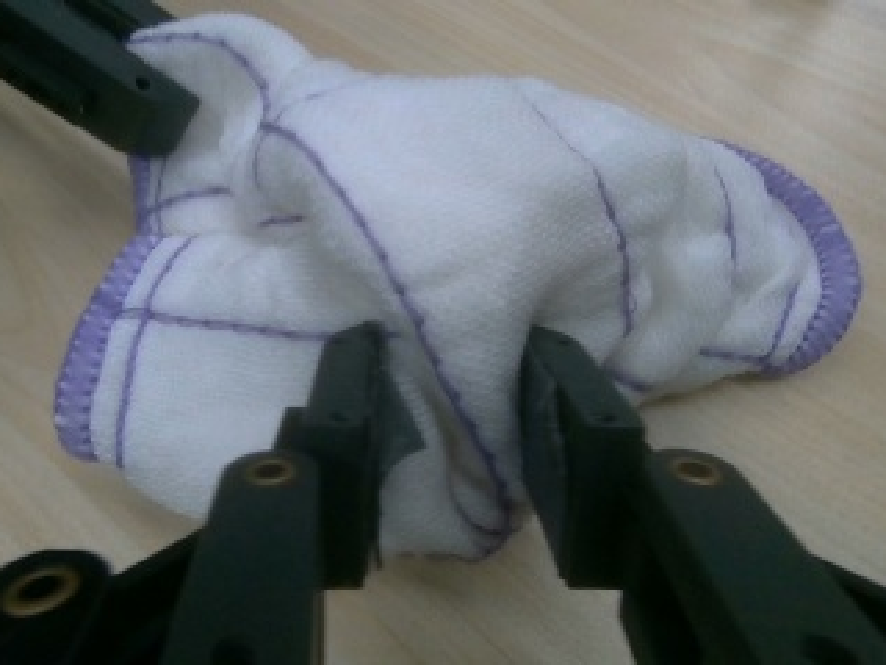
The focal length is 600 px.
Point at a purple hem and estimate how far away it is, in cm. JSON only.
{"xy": [840, 278], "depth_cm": 12.5}
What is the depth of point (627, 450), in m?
0.069
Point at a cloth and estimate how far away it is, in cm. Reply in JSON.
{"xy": [469, 209], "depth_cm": 9.1}
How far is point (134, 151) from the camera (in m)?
0.136
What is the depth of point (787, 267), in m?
0.122
